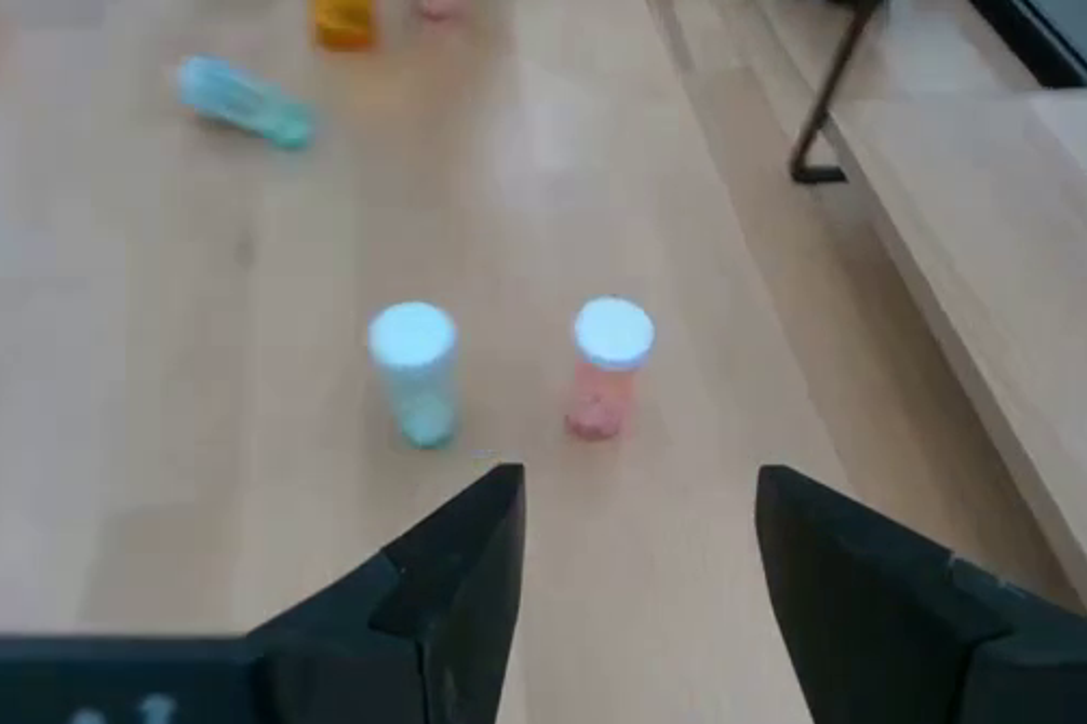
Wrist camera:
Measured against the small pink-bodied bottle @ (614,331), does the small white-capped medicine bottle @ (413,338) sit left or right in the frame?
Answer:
left
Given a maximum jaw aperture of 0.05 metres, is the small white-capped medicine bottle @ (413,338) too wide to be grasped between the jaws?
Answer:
no
